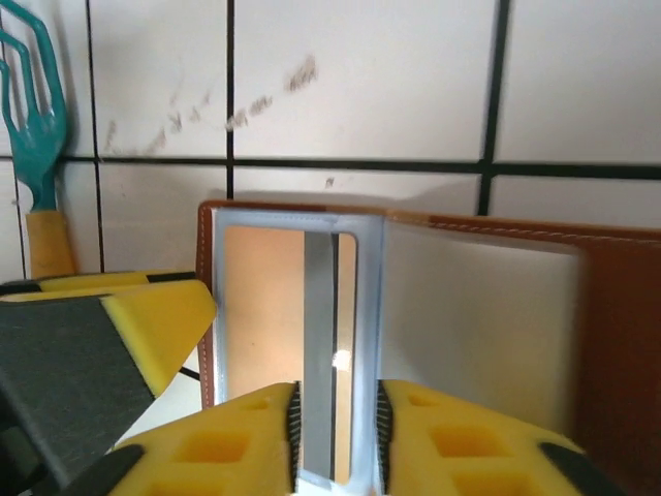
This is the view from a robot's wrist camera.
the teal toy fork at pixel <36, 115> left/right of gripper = left
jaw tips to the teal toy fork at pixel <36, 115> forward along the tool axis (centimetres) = 17.3
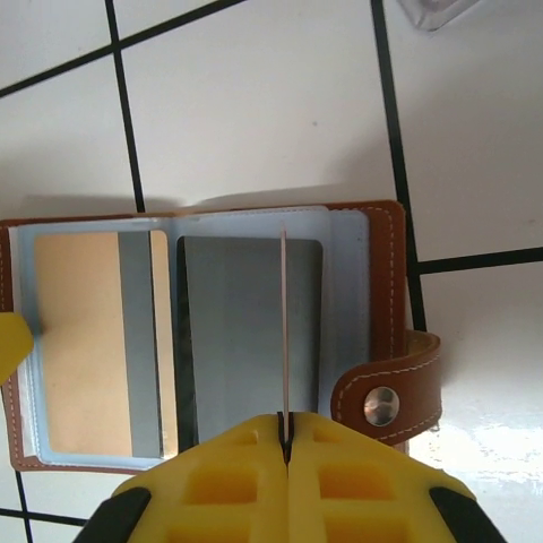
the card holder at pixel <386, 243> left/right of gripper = right
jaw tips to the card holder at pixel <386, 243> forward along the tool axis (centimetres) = 5.9
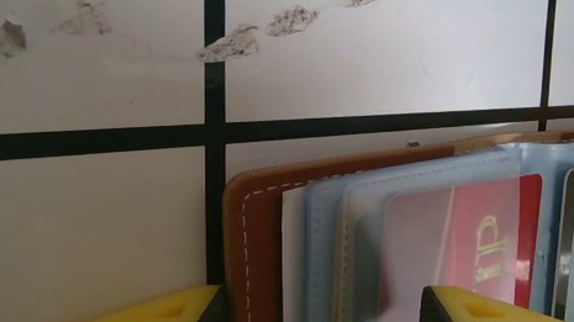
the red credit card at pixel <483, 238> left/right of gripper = right
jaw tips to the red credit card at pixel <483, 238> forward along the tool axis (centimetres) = 2.2
